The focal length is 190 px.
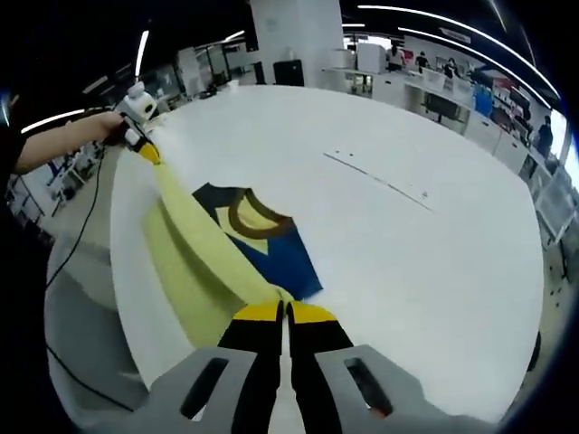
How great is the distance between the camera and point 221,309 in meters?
0.226

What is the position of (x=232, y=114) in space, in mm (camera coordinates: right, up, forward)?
(-247, 481, 779)

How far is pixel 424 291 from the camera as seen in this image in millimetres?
201

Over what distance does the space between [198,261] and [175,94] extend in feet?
21.651

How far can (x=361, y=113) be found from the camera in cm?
62.4

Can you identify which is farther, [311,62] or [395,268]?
[311,62]

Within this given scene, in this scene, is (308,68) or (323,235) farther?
(308,68)

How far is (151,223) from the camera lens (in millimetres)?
355

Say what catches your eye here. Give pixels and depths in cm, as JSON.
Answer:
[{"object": "brown collar", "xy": [256, 218], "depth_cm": 32.1}, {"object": "white table", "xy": [406, 254], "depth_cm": 24.5}]

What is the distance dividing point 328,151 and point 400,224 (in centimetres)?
25.7

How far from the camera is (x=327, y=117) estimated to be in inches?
24.00

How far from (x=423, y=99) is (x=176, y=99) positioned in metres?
6.417

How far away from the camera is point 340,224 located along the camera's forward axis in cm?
30.0

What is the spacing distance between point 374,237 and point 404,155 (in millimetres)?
296

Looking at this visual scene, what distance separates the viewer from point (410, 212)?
295 mm

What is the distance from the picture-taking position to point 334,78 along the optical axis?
236.9 centimetres

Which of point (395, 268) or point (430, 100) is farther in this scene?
point (430, 100)

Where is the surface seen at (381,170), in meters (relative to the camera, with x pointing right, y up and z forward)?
(0.212, 0.105, 0.380)
